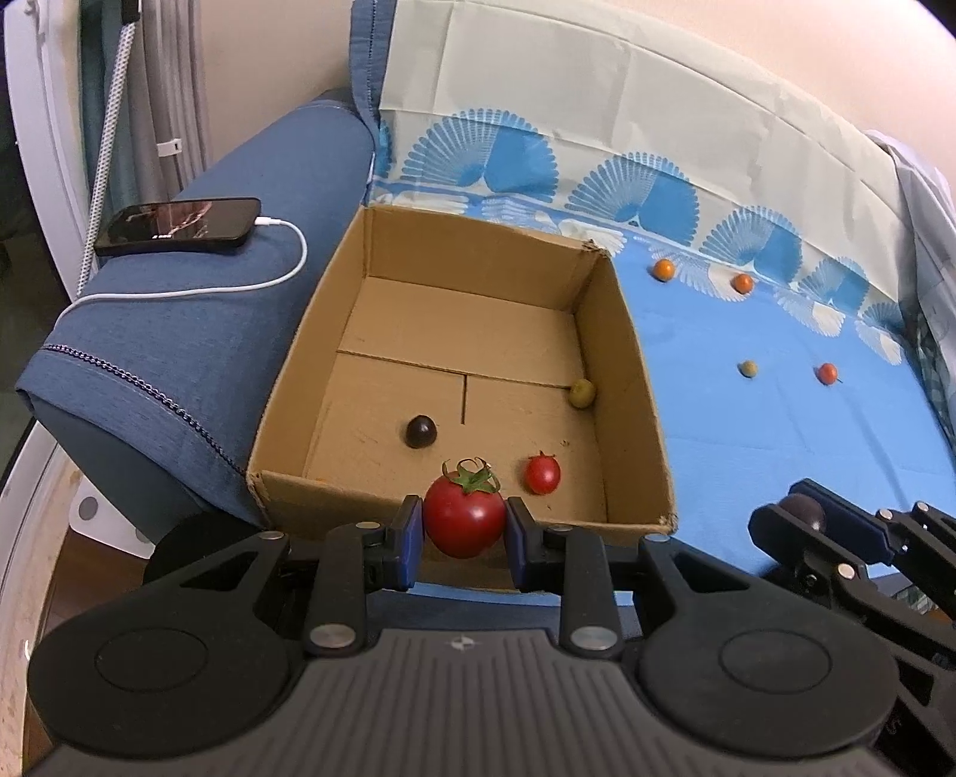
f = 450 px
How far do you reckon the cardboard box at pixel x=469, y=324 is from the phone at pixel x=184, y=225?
0.32 metres
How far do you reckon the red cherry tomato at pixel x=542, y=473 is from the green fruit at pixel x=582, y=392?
0.11 metres
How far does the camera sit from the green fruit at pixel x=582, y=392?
0.44 metres
